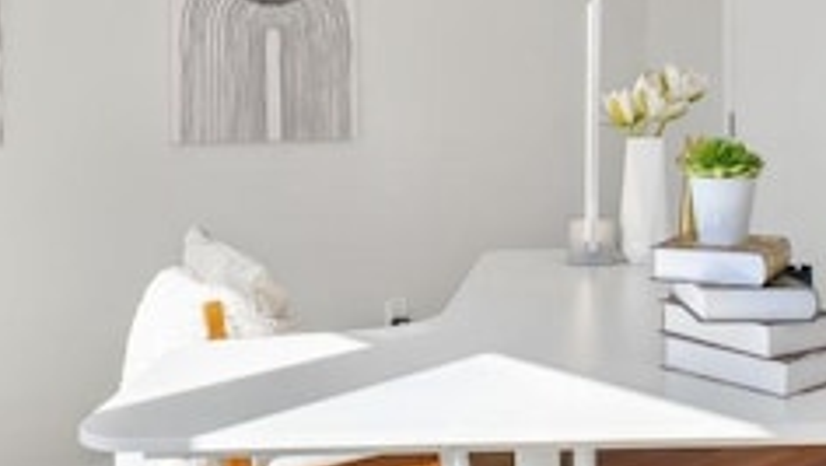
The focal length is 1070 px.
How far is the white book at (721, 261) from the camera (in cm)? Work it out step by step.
Edges: (650, 261), (792, 260)
True size ≈ 16.6 cm
Size in the image = sqrt((792 - 650)^2 + (261 - 260)^2) = 142 px
Distance = focal length * true size / size in the image = 1070 * 16.6 / 142 = 125.1 cm
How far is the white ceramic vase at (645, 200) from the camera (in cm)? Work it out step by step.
Edges: (636, 136), (644, 266)
True size ≈ 24.6 cm
Size in the image = sqrt((644 - 636)^2 + (266 - 136)^2) = 130 px
Distance = focal length * true size / size in the image = 1070 * 24.6 / 130 = 202.5 cm
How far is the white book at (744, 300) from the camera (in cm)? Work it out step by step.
Edges: (674, 302), (817, 292)
True size ≈ 15.9 cm
Size in the image = sqrt((817 - 674)^2 + (302 - 292)^2) = 143 px
Distance = focal length * true size / size in the image = 1070 * 15.9 / 143 = 119.0 cm
